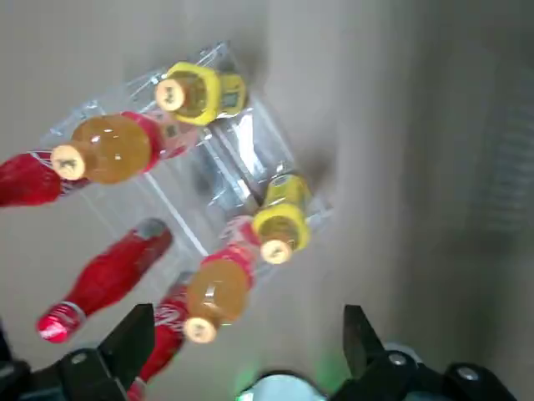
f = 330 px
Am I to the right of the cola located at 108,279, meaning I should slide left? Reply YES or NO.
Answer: YES.
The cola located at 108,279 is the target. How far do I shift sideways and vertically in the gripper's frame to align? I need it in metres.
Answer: 0.149 to the left / 0.041 down
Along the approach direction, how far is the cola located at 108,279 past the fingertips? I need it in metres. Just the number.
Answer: 0.150
